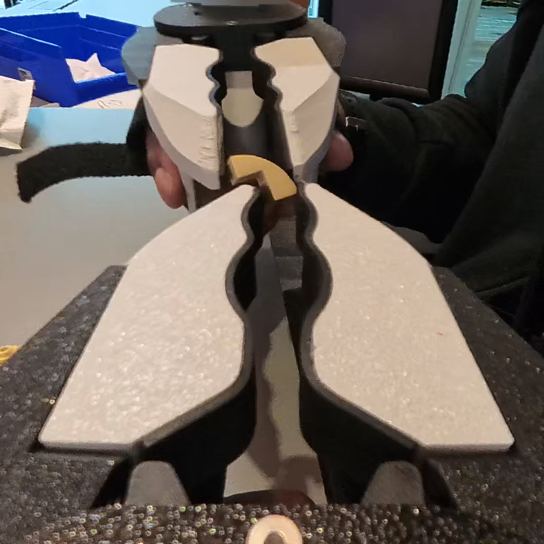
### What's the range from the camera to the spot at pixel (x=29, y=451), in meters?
Around 0.065 meters

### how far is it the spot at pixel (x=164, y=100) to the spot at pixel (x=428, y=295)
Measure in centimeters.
Around 11.0 centimeters

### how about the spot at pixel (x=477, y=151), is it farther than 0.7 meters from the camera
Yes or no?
No

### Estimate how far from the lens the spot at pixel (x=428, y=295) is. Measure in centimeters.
Around 8.8 centimeters

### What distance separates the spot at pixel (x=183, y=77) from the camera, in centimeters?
Around 16.2 centimeters

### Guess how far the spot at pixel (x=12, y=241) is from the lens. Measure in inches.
Around 12.4 inches

